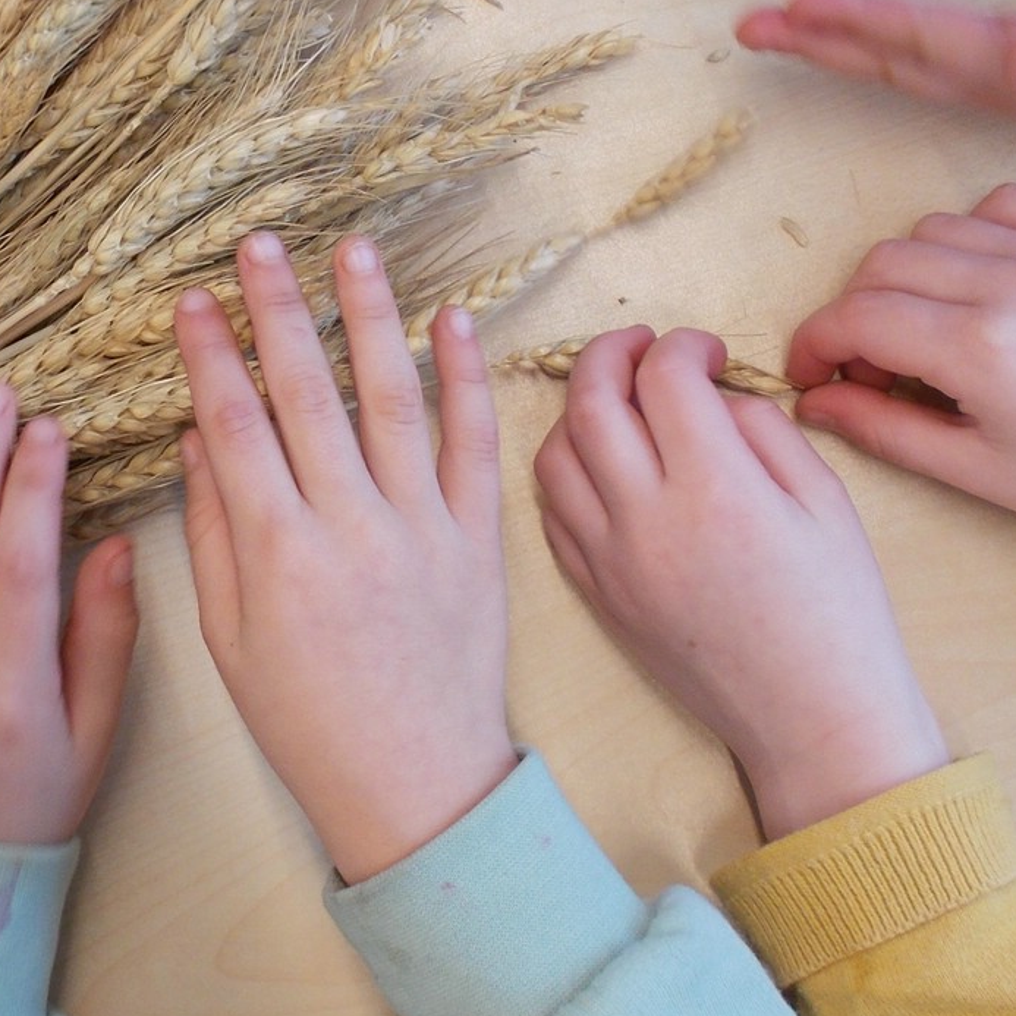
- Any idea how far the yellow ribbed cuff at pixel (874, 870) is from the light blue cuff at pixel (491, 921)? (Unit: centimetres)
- 8.0 centimetres
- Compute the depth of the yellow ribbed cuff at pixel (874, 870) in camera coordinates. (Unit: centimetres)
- 39.4 centimetres
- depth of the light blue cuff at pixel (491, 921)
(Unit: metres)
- 0.381 metres
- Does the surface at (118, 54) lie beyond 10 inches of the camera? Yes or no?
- yes
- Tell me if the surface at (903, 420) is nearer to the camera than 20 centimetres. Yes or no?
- no
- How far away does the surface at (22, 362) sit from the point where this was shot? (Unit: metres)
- 0.383 metres
